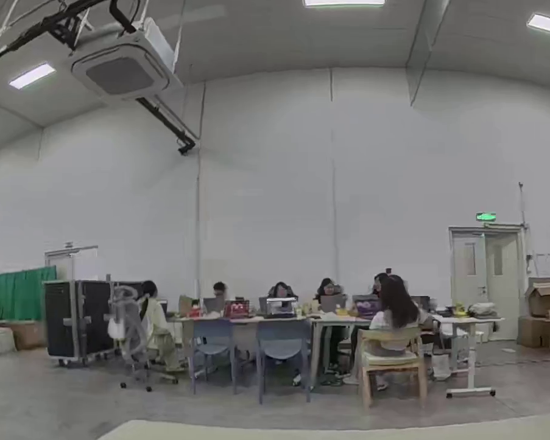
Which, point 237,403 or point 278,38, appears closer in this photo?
point 237,403

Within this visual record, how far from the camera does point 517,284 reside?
5353 millimetres

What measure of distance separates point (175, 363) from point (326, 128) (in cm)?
484.7

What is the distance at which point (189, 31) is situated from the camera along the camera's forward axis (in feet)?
18.55

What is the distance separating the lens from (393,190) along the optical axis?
236.87 inches

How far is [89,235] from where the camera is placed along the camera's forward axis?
7070 mm

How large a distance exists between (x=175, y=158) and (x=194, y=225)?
149.9cm

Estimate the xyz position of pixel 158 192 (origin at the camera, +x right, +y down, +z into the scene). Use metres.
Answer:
(-2.347, -0.618, 6.880)

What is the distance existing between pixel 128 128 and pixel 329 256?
17.223ft

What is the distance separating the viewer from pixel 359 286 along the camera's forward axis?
5.77 m

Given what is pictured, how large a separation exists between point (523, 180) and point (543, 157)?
794 mm

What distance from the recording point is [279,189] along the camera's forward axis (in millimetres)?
6395

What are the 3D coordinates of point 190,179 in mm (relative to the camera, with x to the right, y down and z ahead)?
(-1651, -824, 6787)

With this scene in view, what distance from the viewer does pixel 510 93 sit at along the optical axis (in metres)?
5.99

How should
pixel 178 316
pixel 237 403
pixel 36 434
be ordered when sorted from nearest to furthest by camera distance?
1. pixel 36 434
2. pixel 237 403
3. pixel 178 316

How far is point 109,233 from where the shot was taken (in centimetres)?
695.3

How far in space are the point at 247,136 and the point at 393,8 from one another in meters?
3.52

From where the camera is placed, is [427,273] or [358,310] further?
[427,273]

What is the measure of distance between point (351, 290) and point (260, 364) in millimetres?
3104

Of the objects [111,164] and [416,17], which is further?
[111,164]

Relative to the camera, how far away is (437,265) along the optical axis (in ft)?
18.37

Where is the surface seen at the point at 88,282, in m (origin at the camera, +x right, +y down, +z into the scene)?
(-2.937, 0.815, 4.935)

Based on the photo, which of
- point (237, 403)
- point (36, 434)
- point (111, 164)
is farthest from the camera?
point (111, 164)
